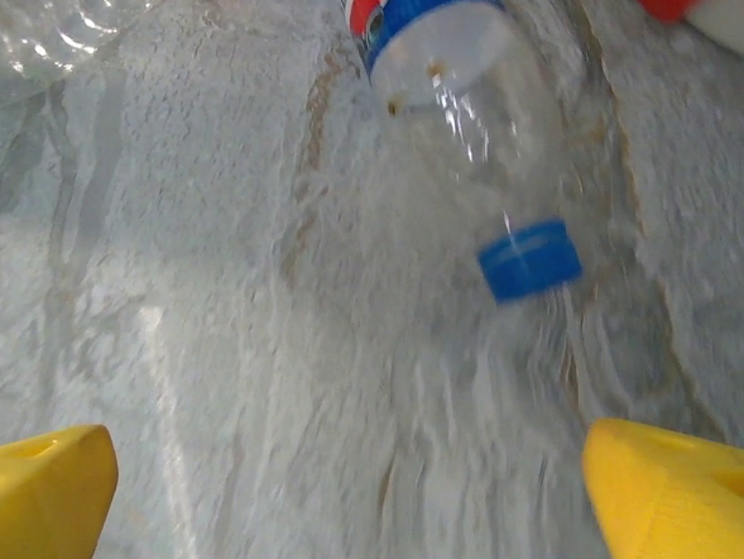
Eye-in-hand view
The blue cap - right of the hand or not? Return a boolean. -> true
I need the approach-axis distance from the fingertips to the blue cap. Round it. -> It's 0.07 m.
